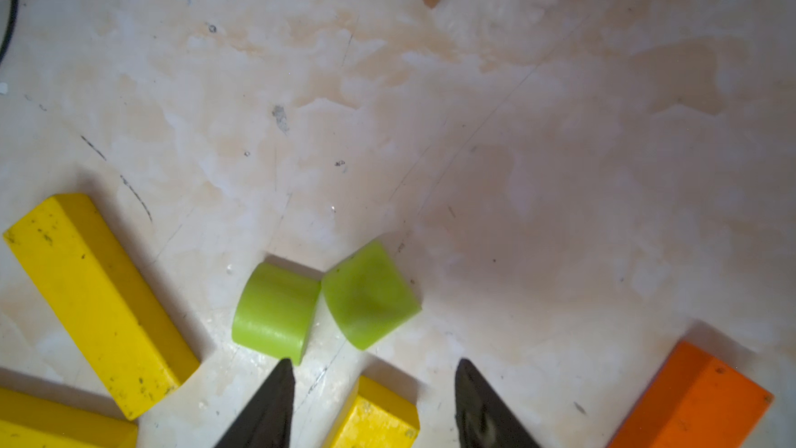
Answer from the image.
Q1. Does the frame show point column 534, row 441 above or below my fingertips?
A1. Below.

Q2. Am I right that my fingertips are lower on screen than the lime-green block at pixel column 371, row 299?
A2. Yes.

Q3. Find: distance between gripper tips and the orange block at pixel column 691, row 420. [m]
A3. 0.141 m.

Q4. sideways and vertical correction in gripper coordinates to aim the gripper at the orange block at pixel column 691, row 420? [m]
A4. Right by 0.134 m and down by 0.041 m.

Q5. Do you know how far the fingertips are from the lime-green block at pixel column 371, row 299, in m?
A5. 0.034 m.

